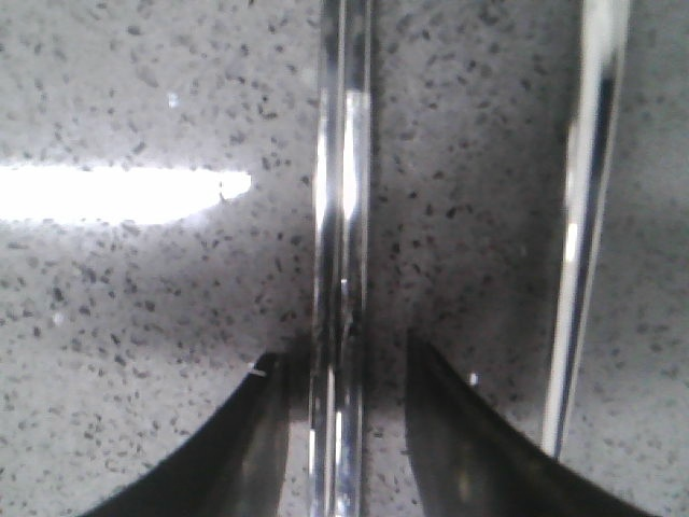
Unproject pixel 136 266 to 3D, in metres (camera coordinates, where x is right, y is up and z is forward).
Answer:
(-0.045, -0.004, 0.116)

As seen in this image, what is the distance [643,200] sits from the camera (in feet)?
0.38

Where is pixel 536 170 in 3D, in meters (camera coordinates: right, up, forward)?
(0.042, 0.016, 0.113)

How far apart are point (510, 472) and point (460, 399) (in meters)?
0.02

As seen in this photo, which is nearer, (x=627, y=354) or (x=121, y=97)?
(x=121, y=97)

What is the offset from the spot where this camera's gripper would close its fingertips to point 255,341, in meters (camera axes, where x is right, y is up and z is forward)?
(-0.023, 0.010, 0.007)

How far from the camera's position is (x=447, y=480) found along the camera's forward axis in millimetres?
82

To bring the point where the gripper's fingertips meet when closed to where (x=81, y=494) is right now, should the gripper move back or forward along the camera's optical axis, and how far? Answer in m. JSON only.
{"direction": "forward", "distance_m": 0.019}

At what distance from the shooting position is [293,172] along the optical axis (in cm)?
11.1

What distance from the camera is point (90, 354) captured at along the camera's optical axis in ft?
0.40

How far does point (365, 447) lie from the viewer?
13.5cm

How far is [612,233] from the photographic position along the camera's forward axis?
11.9cm

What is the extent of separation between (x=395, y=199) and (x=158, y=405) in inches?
2.94

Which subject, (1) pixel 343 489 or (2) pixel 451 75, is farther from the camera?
(1) pixel 343 489

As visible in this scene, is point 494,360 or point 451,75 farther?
point 494,360

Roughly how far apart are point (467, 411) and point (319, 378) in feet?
0.16

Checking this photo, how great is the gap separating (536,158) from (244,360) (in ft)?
0.26

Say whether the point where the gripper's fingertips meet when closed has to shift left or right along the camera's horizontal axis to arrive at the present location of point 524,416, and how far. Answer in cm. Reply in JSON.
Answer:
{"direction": "right", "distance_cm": 4.3}

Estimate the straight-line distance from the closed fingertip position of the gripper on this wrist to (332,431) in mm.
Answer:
22

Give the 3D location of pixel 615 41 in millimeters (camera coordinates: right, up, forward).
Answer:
(54, 40, 105)

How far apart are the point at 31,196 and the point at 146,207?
23 millimetres

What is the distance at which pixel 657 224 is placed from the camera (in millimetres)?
119

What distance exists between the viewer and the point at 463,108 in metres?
0.11

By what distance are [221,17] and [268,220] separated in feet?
0.13

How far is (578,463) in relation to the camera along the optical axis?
0.14m
